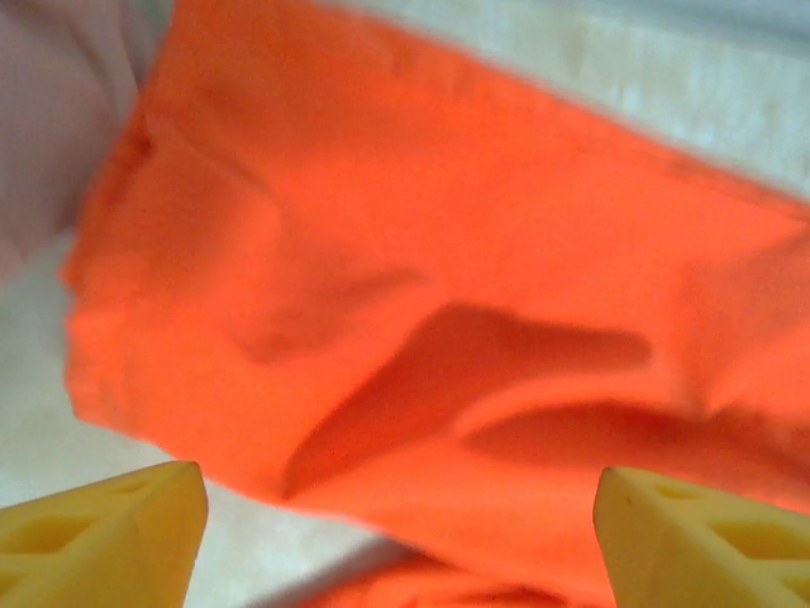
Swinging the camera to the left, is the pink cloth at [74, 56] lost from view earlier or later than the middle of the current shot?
Later
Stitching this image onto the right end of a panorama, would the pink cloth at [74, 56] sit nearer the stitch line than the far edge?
Yes
